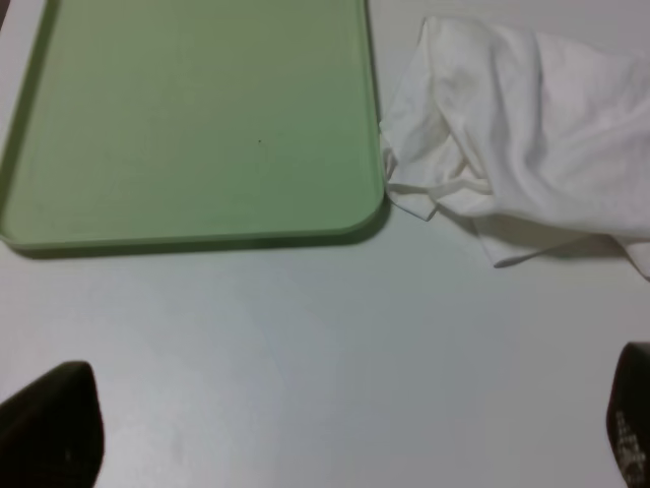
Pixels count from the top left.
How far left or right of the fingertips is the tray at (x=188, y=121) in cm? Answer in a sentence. The arm's lateral step to align the jaws with the tray at (x=188, y=121) is 9.6 centimetres left.
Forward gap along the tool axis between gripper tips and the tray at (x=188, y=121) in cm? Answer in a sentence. The fingertips would draw even with the tray at (x=188, y=121) after a forward move of 31.2 centimetres.
